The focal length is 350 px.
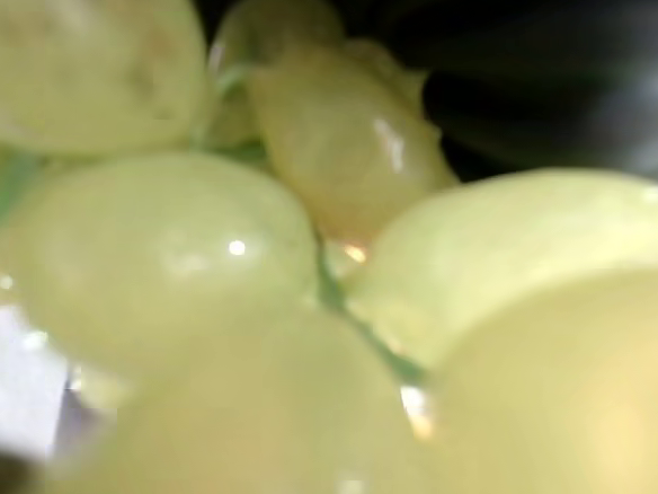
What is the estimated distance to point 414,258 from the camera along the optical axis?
80mm

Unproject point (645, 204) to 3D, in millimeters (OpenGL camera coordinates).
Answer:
(61, 8, -67)

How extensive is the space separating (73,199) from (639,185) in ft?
0.355

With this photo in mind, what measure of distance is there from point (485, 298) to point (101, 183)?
3.38 inches

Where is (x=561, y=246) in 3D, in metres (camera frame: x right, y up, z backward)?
(0.052, 0.000, -0.077)

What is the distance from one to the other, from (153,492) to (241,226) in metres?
0.046

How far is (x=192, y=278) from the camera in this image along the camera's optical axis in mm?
70

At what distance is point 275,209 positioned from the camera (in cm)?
7.3

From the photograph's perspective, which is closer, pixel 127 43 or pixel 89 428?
pixel 89 428

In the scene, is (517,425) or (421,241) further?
(421,241)

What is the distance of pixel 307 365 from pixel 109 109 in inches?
2.41

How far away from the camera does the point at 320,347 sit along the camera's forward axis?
72mm

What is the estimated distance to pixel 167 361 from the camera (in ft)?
0.202

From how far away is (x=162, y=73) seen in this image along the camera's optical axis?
0.231 ft

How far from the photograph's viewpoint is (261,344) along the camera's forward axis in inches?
2.79

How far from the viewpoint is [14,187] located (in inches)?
2.80

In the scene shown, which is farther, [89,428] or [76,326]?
[76,326]

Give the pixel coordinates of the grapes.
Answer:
[198, 258]
